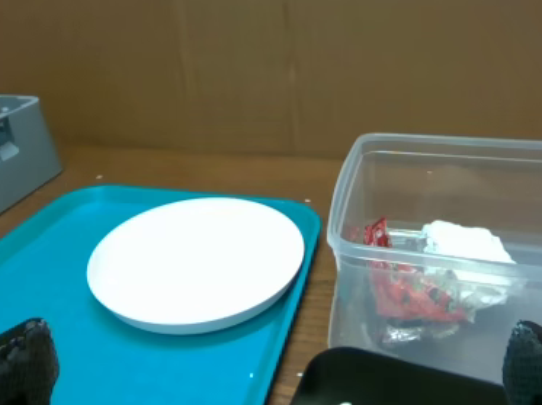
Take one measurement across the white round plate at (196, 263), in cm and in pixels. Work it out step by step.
True size ≈ 17.8 cm
Edges: (90, 287), (303, 244)
Size in pixels = sqrt((303 - 90)^2 + (287 - 244)^2) = 217 px
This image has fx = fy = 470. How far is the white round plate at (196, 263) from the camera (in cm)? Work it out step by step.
Depth = focal length * true size / size in pixels = 470 * 17.8 / 217 = 38.6 cm
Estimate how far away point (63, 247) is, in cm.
46.5
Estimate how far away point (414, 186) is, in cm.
42.1
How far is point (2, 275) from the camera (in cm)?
42.8
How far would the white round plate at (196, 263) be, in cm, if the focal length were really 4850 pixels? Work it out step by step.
Depth = focal length * true size / size in pixels = 4850 * 17.8 / 217 = 397.8 cm
